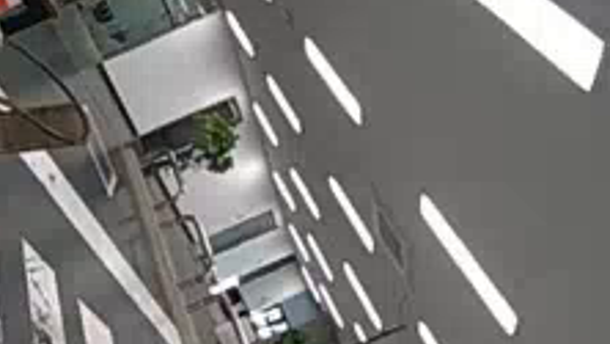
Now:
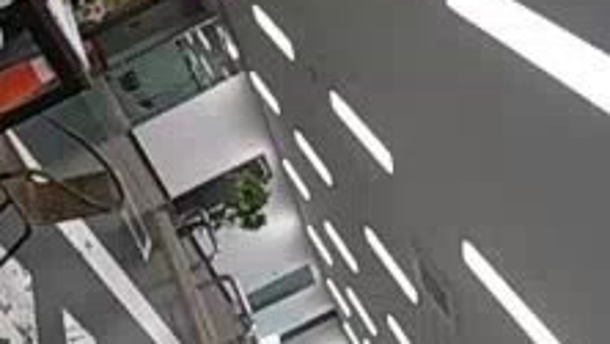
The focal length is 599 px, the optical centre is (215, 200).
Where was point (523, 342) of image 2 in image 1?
[469, 295]
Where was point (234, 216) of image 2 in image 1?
[202, 157]
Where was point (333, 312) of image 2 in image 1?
[293, 257]
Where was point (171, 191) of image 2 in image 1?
[139, 128]
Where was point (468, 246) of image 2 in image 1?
[426, 201]
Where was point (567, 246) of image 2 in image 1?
[518, 206]
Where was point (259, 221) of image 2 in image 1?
[226, 164]
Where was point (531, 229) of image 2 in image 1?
[487, 188]
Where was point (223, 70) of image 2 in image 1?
[199, 7]
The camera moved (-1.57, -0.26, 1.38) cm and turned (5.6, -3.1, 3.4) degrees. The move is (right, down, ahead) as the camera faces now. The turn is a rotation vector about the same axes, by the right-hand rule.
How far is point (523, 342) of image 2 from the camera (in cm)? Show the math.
Match in image 1: (469, 295)
Lens distortion: small
Corrected for the turn = (469, 295) rotated by (-5.6, 3.1, -3.4) degrees = (521, 342)
Disparity in x = 521 - 523 = -2 px, too small to triangulate
Depth: about 467.6 cm
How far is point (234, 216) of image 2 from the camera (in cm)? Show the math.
Match in image 1: (202, 157)
Lens distortion: small
Corrected for the turn = (202, 157) rotated by (-5.6, 3.1, -3.4) degrees = (234, 215)
Disparity in y = 215 - 216 = -1 px, too small to triangulate
Depth: about 883.0 cm
